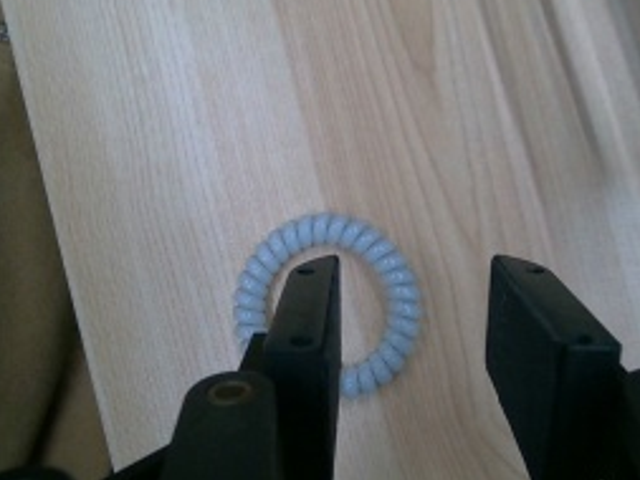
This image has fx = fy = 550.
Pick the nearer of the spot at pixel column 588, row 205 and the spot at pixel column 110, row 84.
the spot at pixel column 588, row 205
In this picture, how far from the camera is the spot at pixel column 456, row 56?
6 inches
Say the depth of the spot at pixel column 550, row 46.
6 inches
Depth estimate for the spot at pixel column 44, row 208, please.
7 inches
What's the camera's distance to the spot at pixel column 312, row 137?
6 inches
